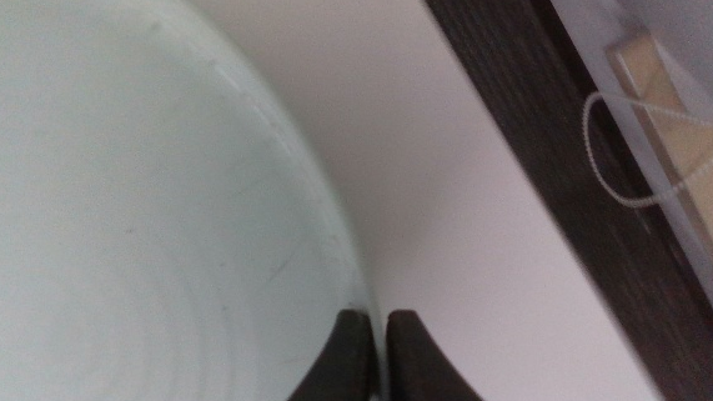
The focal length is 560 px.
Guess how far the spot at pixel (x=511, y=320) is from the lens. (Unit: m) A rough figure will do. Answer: roughly 0.16 m
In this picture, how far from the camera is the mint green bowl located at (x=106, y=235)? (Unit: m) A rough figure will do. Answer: roughly 0.14 m
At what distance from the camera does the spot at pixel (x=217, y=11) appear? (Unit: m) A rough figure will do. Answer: roughly 0.14 m
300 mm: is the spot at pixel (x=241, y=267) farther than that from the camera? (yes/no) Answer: no
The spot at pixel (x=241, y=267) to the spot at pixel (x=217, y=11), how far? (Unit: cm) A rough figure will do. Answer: roughly 6 cm
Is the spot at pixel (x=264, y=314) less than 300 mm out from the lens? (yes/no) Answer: yes
